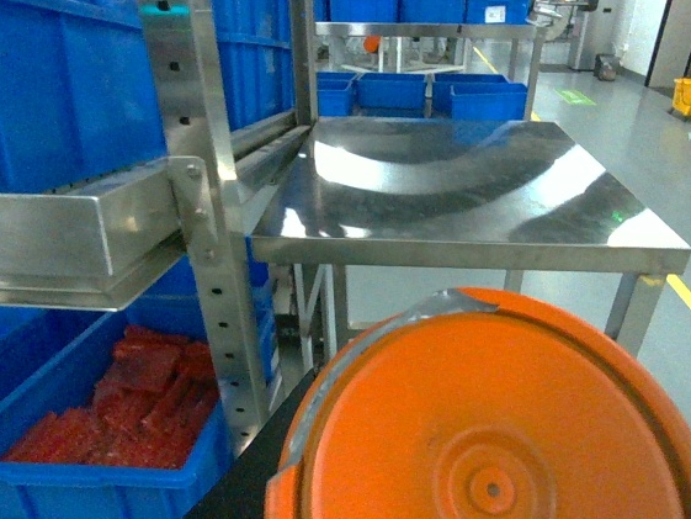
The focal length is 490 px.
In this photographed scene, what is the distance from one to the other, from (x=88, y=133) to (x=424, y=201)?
0.439 m

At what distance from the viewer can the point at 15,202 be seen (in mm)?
395

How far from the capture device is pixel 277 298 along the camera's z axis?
27.18 inches

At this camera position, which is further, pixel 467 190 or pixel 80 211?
pixel 467 190

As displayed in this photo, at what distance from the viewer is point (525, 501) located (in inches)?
3.01

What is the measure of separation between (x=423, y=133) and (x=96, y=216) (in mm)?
782

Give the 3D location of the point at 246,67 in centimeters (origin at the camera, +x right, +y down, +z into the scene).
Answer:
(-17.7, -34.6, 91.0)

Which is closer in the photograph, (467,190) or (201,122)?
(201,122)

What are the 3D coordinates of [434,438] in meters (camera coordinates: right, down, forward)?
(0.015, 0.030, 0.082)

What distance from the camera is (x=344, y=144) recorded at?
98.9 centimetres

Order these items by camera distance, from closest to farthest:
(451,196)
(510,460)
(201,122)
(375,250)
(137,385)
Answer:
(510,460), (201,122), (375,250), (451,196), (137,385)

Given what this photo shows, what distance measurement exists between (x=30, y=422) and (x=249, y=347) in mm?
458

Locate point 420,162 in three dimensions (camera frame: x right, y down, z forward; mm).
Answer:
(136, -176, 895)

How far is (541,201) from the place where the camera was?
2.389 ft

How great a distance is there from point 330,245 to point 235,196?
132 mm

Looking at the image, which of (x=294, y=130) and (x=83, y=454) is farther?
(x=294, y=130)

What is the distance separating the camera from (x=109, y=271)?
16.21 inches

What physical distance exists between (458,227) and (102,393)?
2.337ft

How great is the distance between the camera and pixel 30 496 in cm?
68.7

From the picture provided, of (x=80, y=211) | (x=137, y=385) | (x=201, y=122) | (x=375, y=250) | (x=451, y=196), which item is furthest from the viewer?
(x=137, y=385)

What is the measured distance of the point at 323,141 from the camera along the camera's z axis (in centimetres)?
100.5

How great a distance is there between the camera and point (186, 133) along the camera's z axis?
1.602 ft
